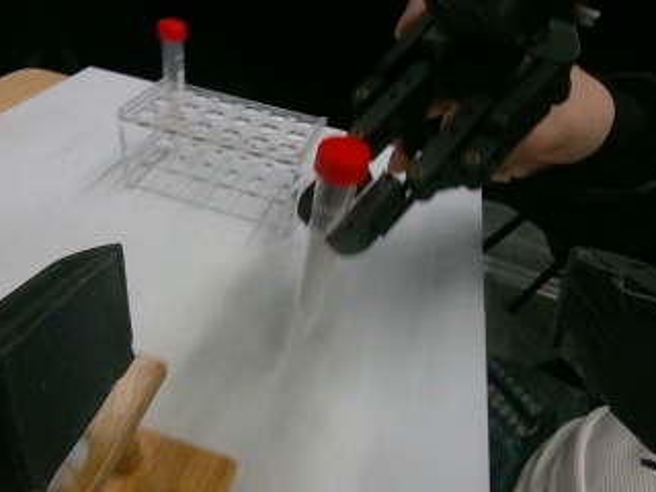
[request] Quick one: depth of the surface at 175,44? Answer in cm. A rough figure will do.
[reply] The camera is 35 cm from the surface at 175,44.
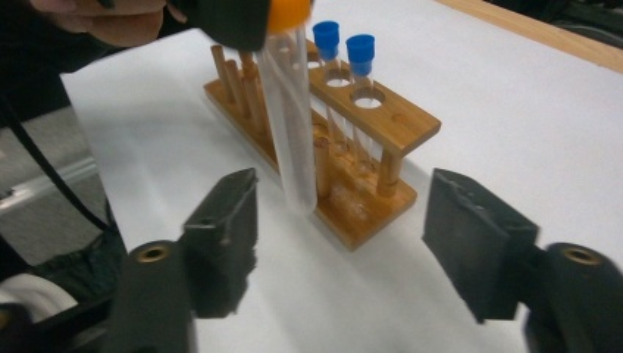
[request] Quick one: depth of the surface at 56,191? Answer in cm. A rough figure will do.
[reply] The camera is 110 cm from the surface at 56,191.
